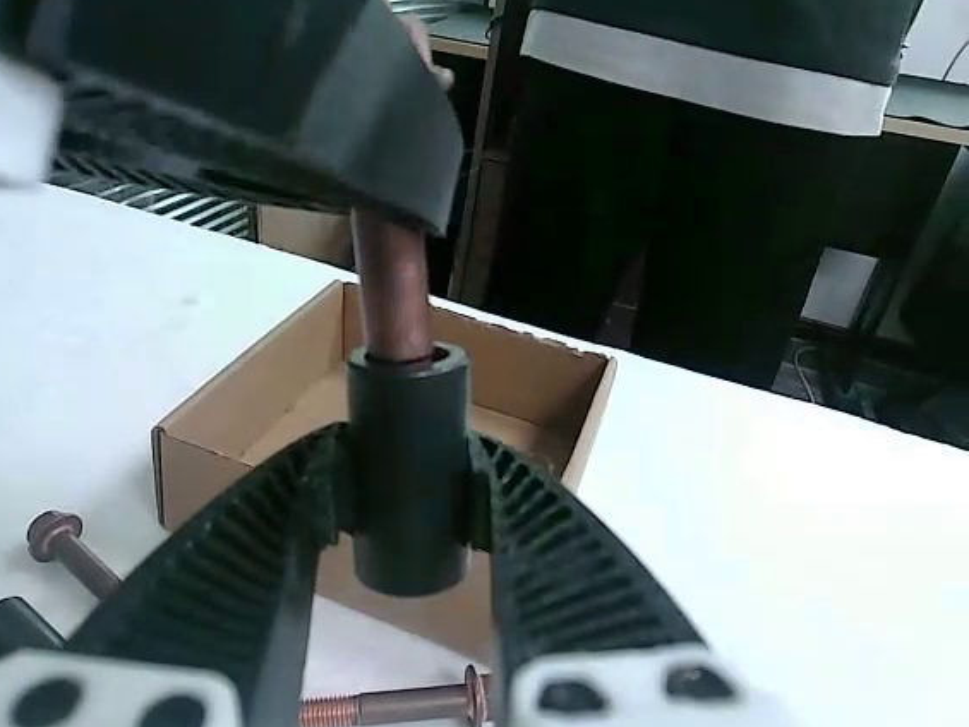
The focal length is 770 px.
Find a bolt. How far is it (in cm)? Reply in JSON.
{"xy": [55, 530], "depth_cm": 28.9}
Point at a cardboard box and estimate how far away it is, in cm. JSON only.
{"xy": [541, 393], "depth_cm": 39.5}
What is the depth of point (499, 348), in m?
0.394
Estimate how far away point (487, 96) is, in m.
1.065
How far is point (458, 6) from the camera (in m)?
1.637
